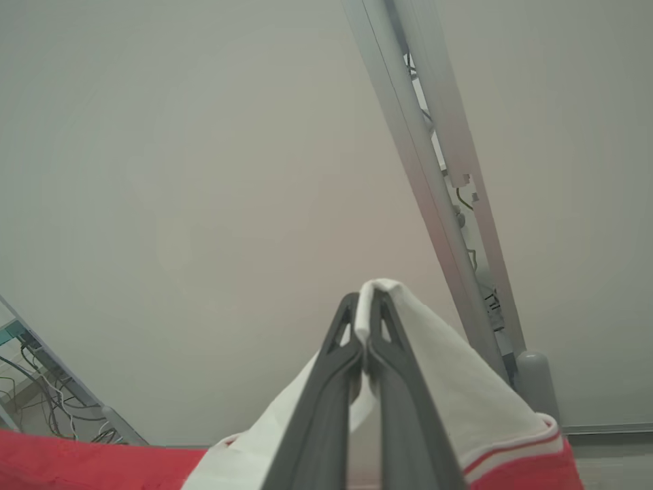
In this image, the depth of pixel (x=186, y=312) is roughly 581 mm.
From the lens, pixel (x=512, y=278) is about 353 mm away.
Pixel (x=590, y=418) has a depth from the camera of 386 mm.
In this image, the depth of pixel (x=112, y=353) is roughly 738 mm.
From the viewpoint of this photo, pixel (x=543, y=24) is 253 mm away.
